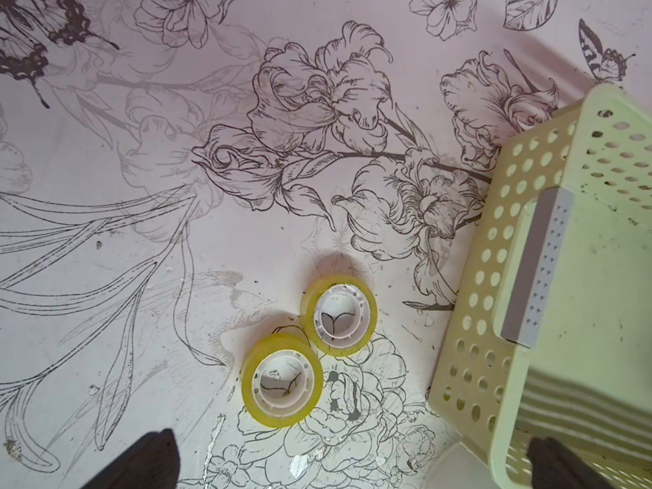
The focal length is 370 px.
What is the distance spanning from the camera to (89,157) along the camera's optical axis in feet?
0.679

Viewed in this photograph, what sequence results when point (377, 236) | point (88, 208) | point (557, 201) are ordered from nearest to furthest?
point (557, 201)
point (88, 208)
point (377, 236)

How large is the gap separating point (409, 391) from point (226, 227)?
0.159m

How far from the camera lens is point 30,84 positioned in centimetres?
20.1

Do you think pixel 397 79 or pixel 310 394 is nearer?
pixel 310 394

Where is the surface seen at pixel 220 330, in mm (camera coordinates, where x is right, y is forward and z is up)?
(-61, 223, -47)

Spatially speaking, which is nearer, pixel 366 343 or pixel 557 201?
pixel 557 201

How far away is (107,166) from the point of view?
0.686ft

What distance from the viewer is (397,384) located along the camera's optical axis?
0.252 metres

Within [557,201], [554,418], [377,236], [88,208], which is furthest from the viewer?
[554,418]

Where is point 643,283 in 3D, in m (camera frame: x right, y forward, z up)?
(0.279, 0.308, -0.032)

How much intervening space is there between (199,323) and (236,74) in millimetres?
139

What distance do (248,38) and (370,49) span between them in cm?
7.9

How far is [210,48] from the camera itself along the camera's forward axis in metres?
0.223

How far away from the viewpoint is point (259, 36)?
23.1 centimetres

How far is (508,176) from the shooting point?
24.7 centimetres

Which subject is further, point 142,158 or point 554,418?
point 554,418

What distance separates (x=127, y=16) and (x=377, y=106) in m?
0.151

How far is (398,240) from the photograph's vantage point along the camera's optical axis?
25.3 cm

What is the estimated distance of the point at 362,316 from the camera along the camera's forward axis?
0.234 m

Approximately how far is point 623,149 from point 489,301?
132 millimetres

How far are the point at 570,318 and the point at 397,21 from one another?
0.820ft

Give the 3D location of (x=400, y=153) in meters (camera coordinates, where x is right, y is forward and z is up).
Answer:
(0.052, 0.254, 0.059)
